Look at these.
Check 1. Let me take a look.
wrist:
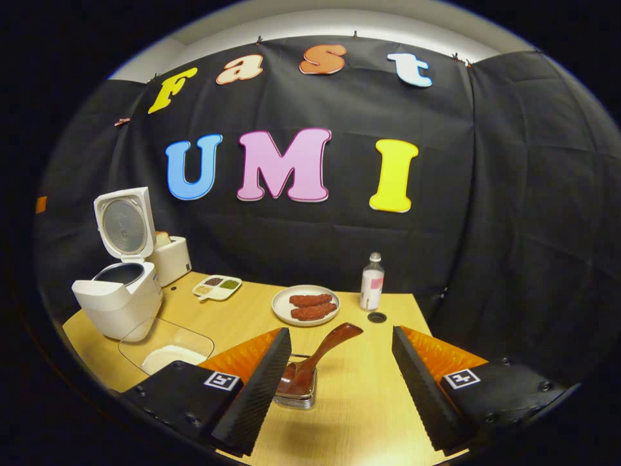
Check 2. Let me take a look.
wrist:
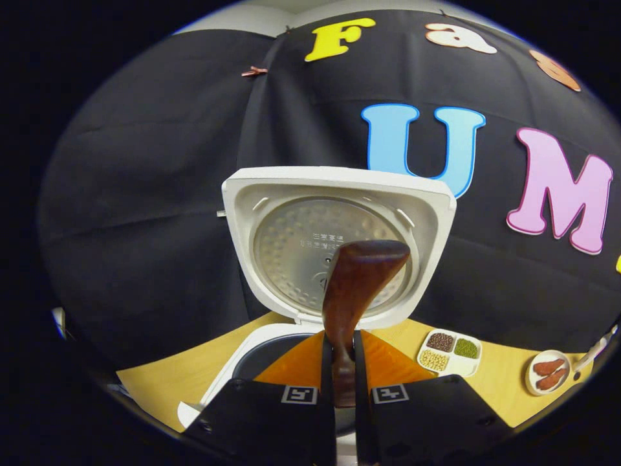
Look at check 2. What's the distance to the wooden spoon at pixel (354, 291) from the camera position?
9.7 centimeters.
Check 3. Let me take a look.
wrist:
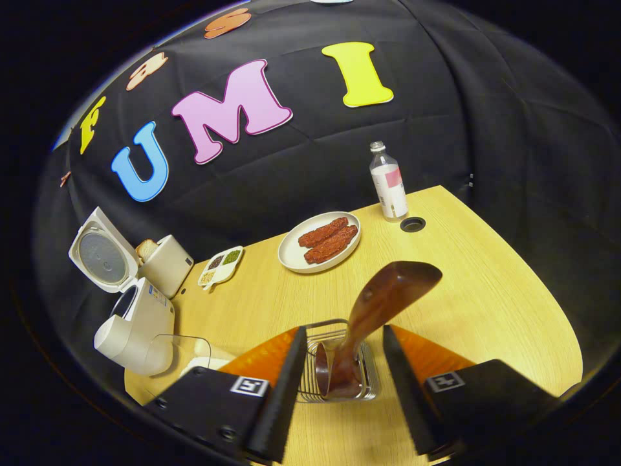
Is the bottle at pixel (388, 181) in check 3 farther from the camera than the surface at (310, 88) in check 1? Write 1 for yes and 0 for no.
0
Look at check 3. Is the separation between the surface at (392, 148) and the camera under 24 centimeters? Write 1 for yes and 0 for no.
0
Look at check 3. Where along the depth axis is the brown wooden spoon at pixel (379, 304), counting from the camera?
8.2 centimeters.
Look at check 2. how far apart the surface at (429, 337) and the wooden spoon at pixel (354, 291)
46.7 centimeters.
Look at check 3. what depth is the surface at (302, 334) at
12.8 centimeters.
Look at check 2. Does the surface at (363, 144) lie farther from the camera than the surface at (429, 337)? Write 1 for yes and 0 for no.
1
